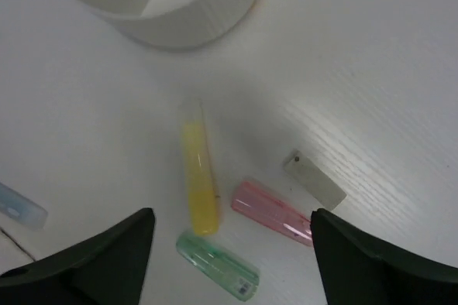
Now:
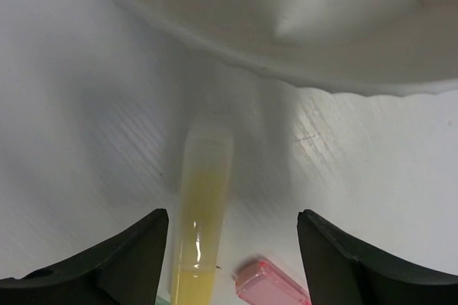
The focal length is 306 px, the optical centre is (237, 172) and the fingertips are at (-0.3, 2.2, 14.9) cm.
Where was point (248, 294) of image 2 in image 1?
[240, 206]
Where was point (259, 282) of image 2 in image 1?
[246, 193]
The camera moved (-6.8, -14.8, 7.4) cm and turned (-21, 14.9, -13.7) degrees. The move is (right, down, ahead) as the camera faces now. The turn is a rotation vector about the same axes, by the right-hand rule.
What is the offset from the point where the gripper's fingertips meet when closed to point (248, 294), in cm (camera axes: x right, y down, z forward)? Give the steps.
In image 1: (240, 206)
Lens distortion: small
Corrected for the turn = (240, 206) rotated by (21, -14.9, 13.7) degrees = (163, 81)
Parallax in y = 81 - 294 = -213 px
Pixels from centre = 81 - 172 = -91 px
Depth = (focal length * move down - pixels from centre * move ahead) / parallax = (306 * (-14.8) - (-91) * 7.4) / (-213) = (-4528.8 - (-673.4)) / (-213) = -3855.4 / (-213) = 18.1 cm
Right of the camera = (x - centre x) * depth / focal length = (248 - 237) * 18.1 / 306 = 0.7 cm
Down from the camera = (y - centre y) * depth / focal length = (294 - 172) * 18.1 / 306 = 7.2 cm
Offset = (right, down, depth) - fingertips = (0.7, 7.2, 18.1) - (-0.3, 2.2, 14.9) = (1.0, 5.0, 3.2) cm
Between the fingers? no
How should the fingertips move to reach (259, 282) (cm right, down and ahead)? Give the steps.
In image 1: (246, 193)
Lens distortion: small
Corrected for the turn = (246, 193) rotated by (21, -14.9, 13.7) degrees = (172, 69)
Parallax in y = 69 - 282 = -213 px
Pixels from centre = 69 - 172 = -103 px
Depth = (focal length * move down - pixels from centre * move ahead) / parallax = (306 * (-14.8) - (-103) * 7.4) / (-213) = (-4528.8 - (-762.2)) / (-213) = -3766.6 / (-213) = 17.7 cm
Right of the camera = (x - centre x) * depth / focal length = (259 - 237) * 17.7 / 306 = 1.3 cm
Down from the camera = (y - centre y) * depth / focal length = (282 - 172) * 17.7 / 306 = 6.4 cm
Offset = (right, down, depth) - fingertips = (1.3, 6.4, 17.7) - (-0.3, 2.2, 14.9) = (1.6, 4.2, 2.8) cm
Between the fingers? no
